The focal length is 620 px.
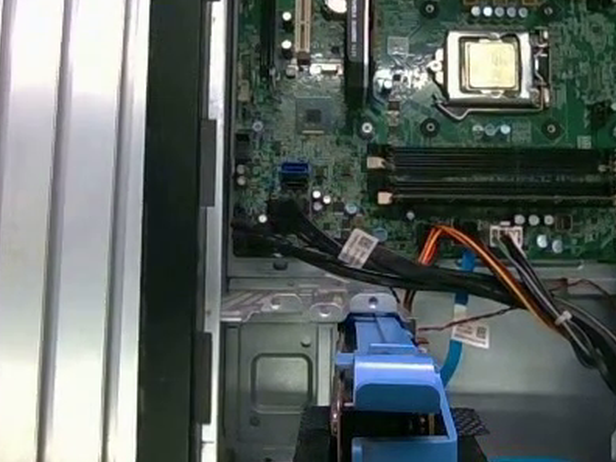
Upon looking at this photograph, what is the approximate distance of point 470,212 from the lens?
36.7 centimetres

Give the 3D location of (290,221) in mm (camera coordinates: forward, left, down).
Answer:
(336, 9, -5)

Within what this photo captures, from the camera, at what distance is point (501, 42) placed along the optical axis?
0.373 m

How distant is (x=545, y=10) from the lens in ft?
1.234

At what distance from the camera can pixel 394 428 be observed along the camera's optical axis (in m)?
0.118

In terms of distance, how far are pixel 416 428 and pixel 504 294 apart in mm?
222

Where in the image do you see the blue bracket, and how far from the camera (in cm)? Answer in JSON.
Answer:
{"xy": [399, 441], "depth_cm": 11.4}

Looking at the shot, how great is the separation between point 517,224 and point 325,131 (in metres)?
0.130

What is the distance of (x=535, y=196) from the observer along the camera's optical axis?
1.184ft

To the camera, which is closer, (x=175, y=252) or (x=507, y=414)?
(x=175, y=252)

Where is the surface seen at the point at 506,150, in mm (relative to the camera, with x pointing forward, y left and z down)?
(370, -122, -50)

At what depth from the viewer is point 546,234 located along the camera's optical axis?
1.210ft

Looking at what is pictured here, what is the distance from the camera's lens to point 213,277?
22.7 cm

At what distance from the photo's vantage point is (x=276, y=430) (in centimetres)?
38.9

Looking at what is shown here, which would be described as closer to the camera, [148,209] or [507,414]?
[148,209]

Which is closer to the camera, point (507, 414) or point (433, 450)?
point (433, 450)

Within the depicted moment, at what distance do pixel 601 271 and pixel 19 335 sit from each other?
369 millimetres

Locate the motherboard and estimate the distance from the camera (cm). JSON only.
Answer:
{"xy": [475, 67], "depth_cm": 37.3}

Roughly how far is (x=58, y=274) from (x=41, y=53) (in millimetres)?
146
